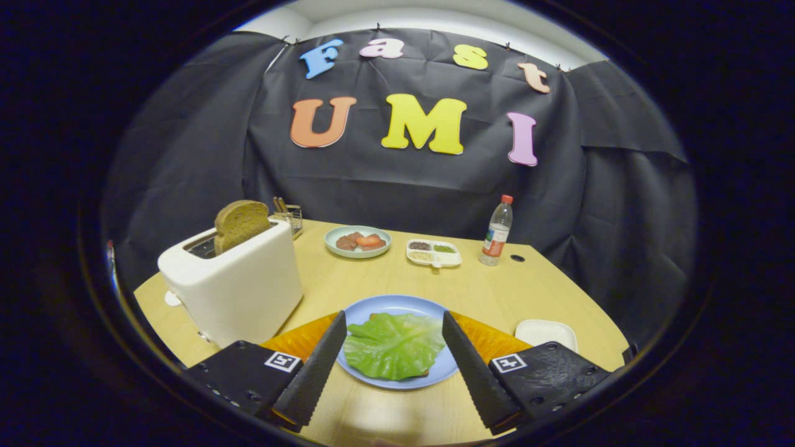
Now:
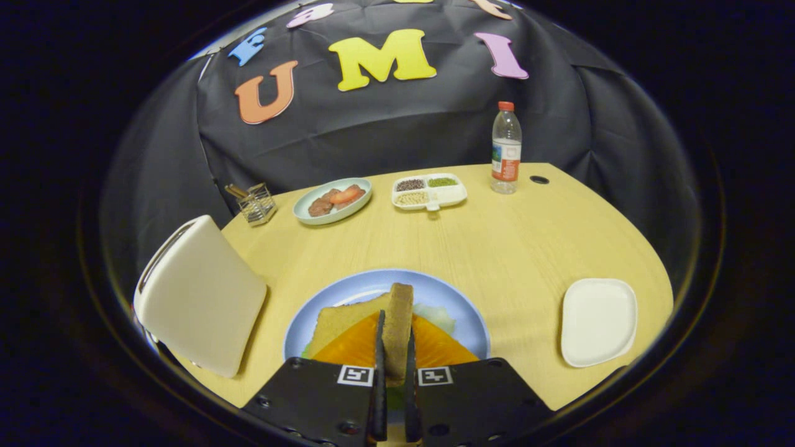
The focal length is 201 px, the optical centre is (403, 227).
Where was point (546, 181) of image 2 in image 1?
[523, 260]
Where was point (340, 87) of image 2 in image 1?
[383, 142]
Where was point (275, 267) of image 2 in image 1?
[304, 280]
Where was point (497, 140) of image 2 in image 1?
[492, 225]
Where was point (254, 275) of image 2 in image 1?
[298, 280]
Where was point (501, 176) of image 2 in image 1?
[489, 252]
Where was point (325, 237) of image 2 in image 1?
[351, 268]
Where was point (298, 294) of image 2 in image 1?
[329, 304]
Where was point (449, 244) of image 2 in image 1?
[445, 292]
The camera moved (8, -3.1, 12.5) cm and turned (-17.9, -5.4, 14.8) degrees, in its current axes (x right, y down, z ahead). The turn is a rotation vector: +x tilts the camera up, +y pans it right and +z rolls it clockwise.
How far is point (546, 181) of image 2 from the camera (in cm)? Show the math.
Same point in image 1: (523, 260)
Lens distortion: too large to triangulate
Depth ≈ 43.6 cm
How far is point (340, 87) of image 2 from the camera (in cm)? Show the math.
Same point in image 1: (383, 142)
Lens distortion: too large to triangulate
Depth ≈ 50.5 cm
